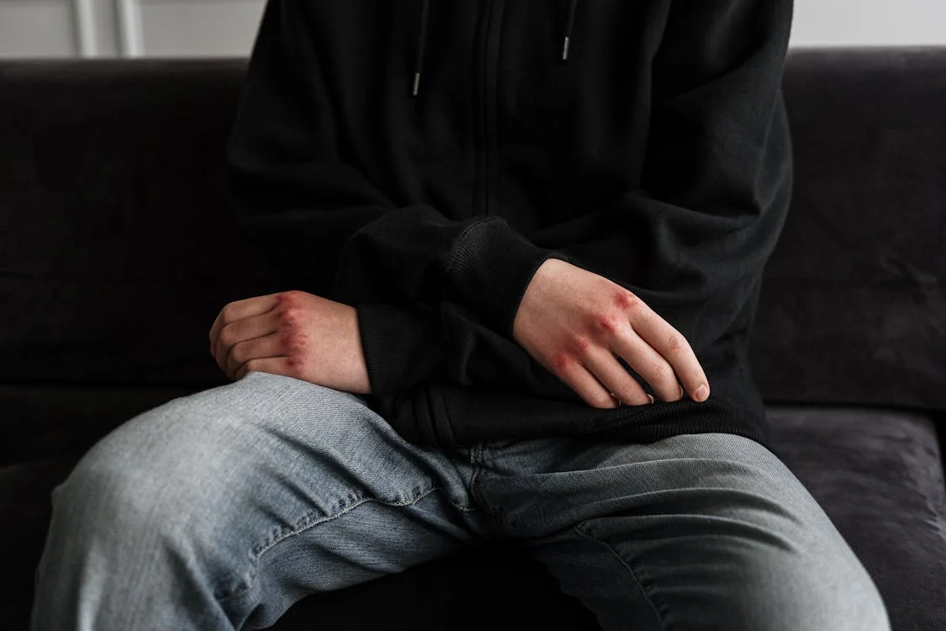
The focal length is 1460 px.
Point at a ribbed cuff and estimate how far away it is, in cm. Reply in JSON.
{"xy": [494, 271], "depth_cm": 121.1}
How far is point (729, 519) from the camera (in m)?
1.070
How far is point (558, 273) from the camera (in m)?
1.202
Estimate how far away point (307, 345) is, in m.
1.207
